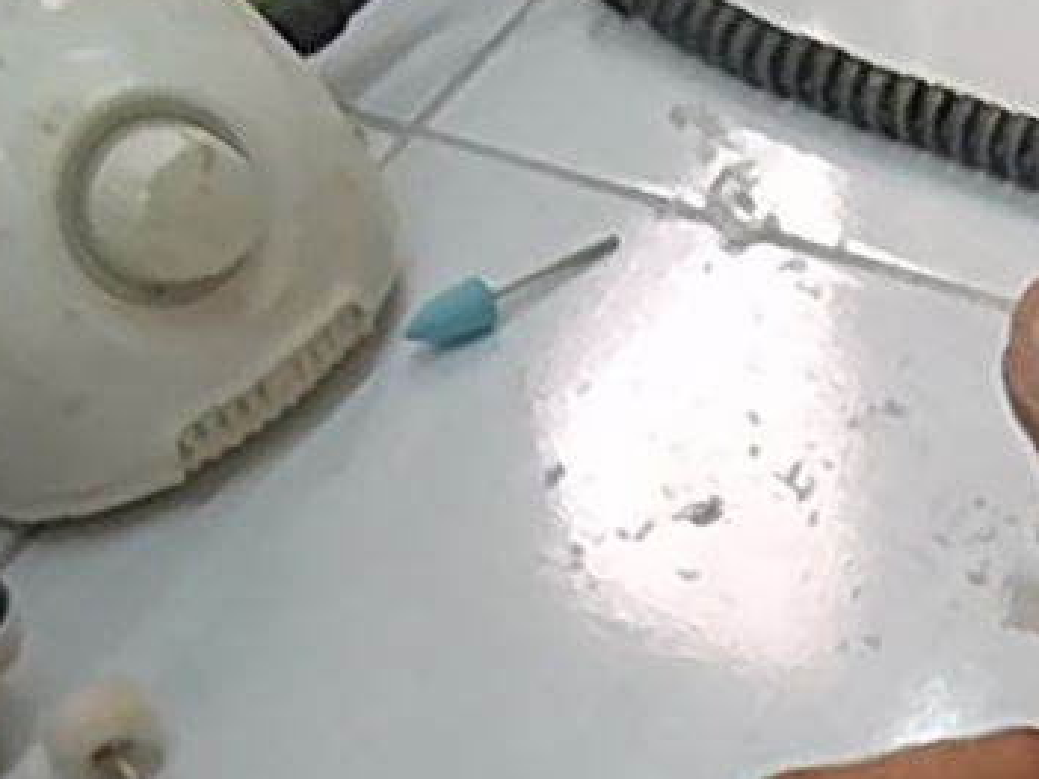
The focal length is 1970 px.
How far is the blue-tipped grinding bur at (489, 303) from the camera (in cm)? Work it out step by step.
Opposite edges: (406, 342), (617, 236)
Actual size ≈ 4.9 cm
Apparent size = √((617 − 406)² + (342 − 236)²) = 236 px
Distance = focal length × actual size ÷ apparent size = 1970 × 4.9 ÷ 236 = 40.9 cm
